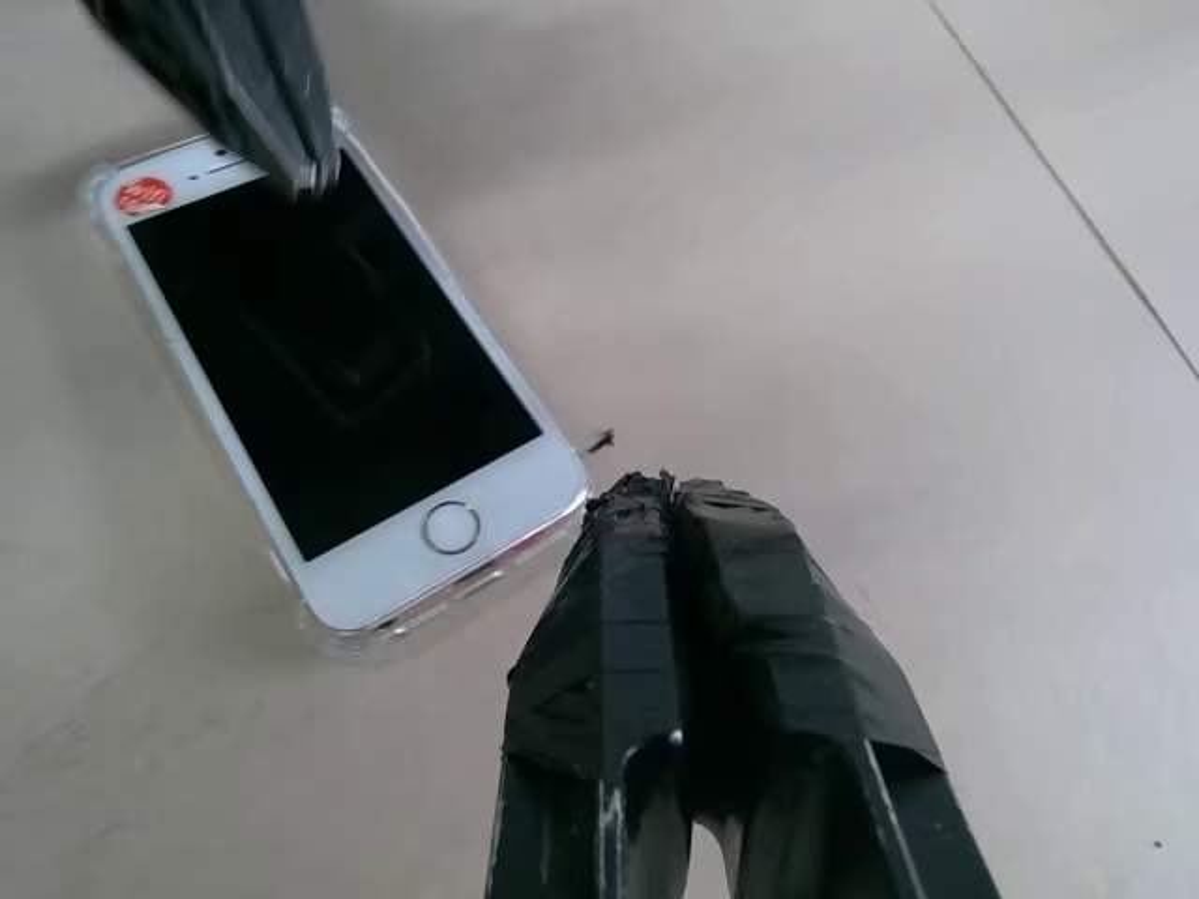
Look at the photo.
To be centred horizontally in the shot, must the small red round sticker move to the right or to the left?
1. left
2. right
2
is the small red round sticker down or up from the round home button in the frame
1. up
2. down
1
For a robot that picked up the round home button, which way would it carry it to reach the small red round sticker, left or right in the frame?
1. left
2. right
1
